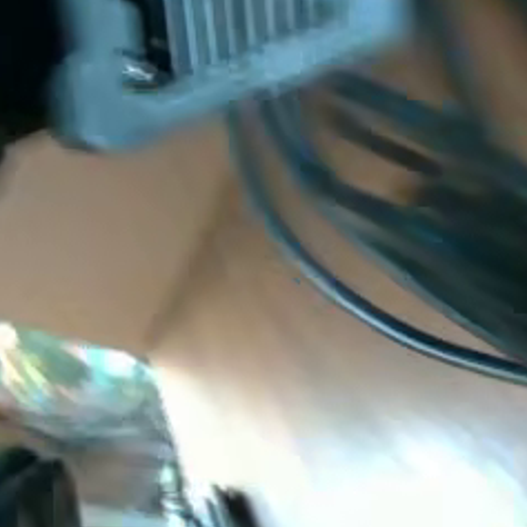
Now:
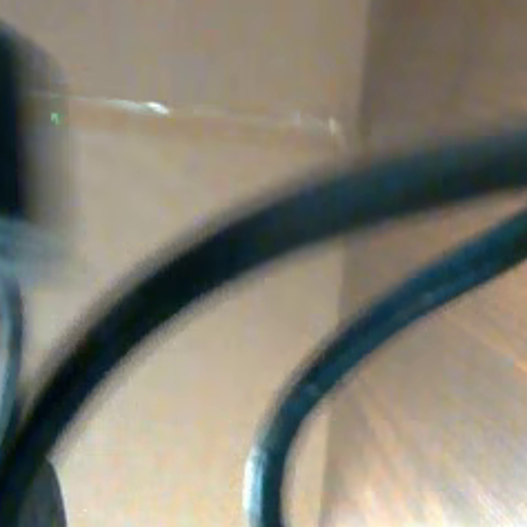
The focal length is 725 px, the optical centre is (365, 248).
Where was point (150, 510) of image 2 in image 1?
[19, 284]
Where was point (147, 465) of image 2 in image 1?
[30, 249]
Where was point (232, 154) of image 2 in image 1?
hidden
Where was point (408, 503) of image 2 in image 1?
[245, 325]
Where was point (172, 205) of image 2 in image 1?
hidden
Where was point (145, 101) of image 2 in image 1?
out of view
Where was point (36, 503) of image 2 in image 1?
on the gripper
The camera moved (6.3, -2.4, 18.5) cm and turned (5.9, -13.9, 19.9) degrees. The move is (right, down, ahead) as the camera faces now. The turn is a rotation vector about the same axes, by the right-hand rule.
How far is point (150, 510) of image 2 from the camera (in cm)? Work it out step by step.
Same point in image 1: (19, 284)
Lens distortion: small
Corrected for the turn = (19, 284) rotated by (-5.9, 13.9, -19.9) degrees = (251, 433)
Parallax in x = 251 − 150 = 101 px
Pixels from centre = 251 − 365 = -114 px
Depth = (focal length × move right − pixels from centre × move ahead) / parallax = (725 × 6.3 − (-114) × 18.5) / 101 = (4567.5 − (-2109)) / 101 = 6676.5 / 101 = 66.1 cm
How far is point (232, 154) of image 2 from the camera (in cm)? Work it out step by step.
Same point in image 1: hidden, so can't triangulate
Depth ≈ 63.5 cm
